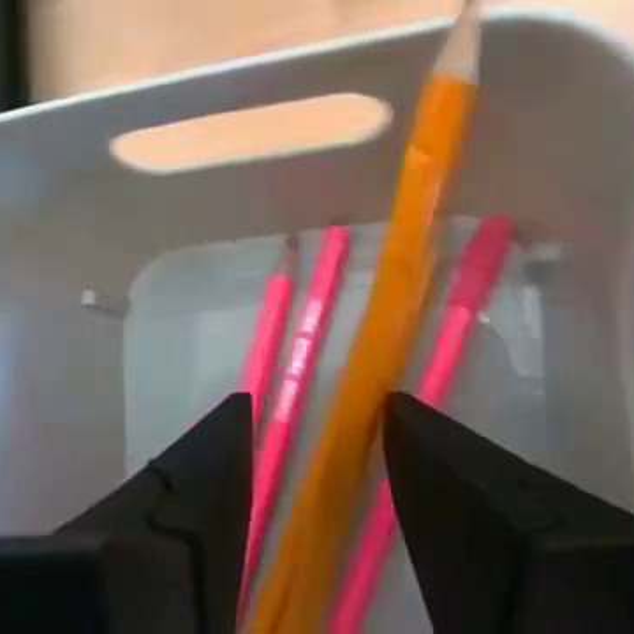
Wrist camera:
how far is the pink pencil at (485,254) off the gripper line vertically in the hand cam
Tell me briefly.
Target offset 2.2 cm up.
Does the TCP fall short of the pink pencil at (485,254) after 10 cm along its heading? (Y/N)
N
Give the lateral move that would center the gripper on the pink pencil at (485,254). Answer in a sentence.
My estimate is 4.6 cm right.
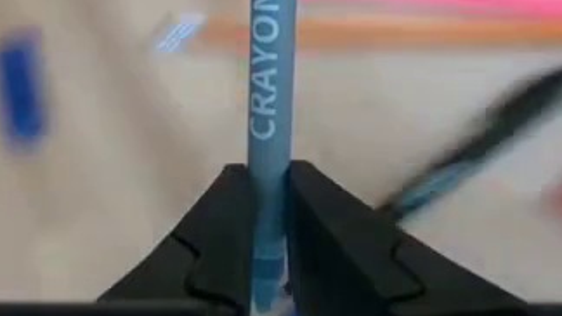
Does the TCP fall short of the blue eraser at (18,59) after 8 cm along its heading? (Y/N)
Y
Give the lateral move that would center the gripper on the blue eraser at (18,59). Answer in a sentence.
My estimate is 10.3 cm left.
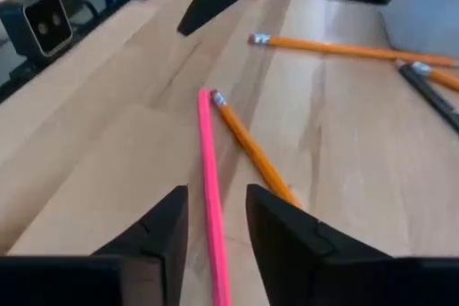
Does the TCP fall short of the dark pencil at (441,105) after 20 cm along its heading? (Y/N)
N
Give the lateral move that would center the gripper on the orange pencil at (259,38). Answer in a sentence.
My estimate is 5.8 cm right.
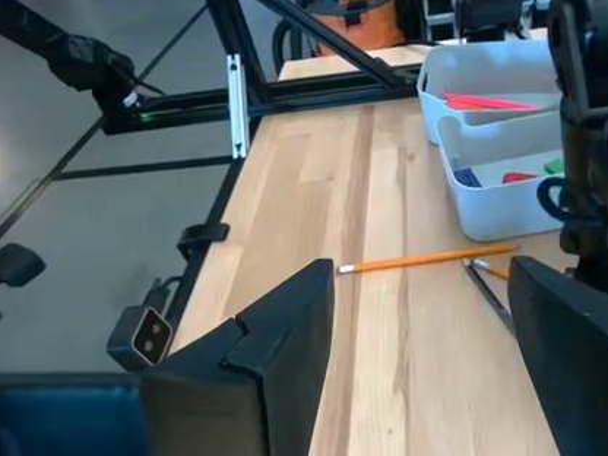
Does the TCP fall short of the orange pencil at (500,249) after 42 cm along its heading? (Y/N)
N
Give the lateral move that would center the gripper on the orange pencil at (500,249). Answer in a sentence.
My estimate is 11.5 cm right.
